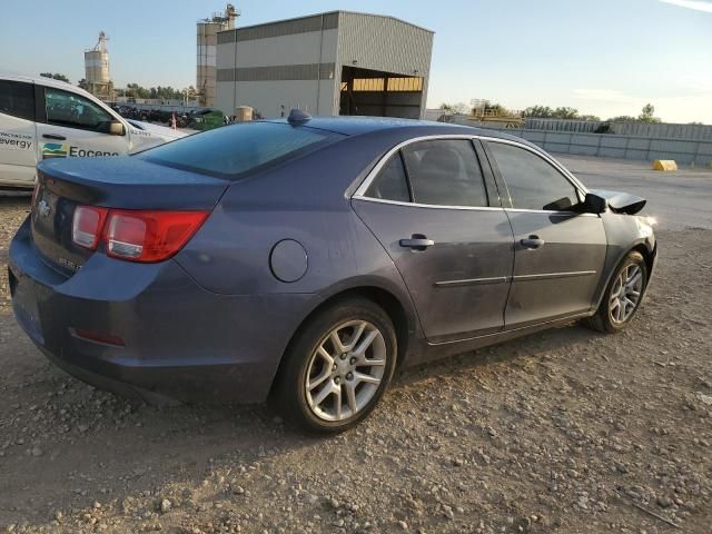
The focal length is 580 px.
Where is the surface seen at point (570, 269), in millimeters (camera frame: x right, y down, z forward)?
(1491, 19, 4051)

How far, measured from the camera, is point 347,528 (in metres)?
2.38

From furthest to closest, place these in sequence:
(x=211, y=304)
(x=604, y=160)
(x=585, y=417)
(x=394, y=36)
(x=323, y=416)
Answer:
1. (x=394, y=36)
2. (x=604, y=160)
3. (x=585, y=417)
4. (x=323, y=416)
5. (x=211, y=304)

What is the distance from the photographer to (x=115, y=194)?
2438 millimetres

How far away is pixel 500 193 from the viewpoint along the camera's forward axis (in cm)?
363

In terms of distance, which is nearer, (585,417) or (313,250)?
(313,250)

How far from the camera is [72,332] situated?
2.44 meters

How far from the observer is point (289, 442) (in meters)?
2.96

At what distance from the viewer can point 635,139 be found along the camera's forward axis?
39.8 m

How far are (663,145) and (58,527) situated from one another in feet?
144

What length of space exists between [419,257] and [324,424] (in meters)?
0.99

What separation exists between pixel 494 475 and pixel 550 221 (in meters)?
1.81

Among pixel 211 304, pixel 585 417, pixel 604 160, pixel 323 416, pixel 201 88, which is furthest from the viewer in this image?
pixel 201 88

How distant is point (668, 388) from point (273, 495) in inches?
112

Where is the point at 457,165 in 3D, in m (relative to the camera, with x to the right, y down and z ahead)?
(0.61, -0.61, 3.47)

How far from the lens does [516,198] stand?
373cm

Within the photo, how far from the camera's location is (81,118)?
8.02 metres

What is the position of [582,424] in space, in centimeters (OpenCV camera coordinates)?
(131, 91, 337)

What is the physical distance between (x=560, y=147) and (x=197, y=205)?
4549cm

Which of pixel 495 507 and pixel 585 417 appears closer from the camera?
pixel 495 507

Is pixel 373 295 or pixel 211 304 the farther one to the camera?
pixel 373 295

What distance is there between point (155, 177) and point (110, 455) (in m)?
1.33

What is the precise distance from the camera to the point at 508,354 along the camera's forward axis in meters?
4.32
